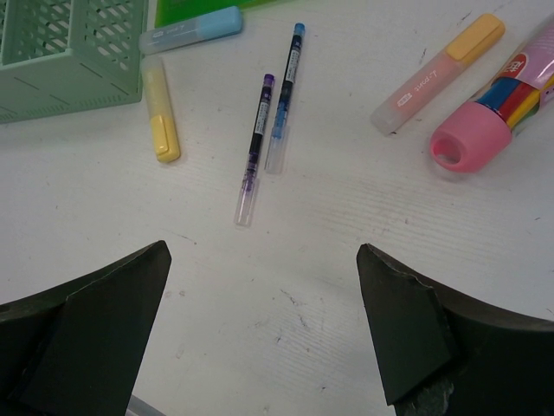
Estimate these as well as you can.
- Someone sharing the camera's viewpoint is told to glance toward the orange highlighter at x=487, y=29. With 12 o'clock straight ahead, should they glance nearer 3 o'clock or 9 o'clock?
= 3 o'clock
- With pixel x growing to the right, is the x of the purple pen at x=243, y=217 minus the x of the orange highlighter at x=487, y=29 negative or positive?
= negative
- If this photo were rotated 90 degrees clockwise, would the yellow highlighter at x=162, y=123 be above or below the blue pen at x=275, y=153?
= above
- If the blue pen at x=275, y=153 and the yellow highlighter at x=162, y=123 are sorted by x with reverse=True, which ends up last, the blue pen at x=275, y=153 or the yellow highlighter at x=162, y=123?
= the yellow highlighter
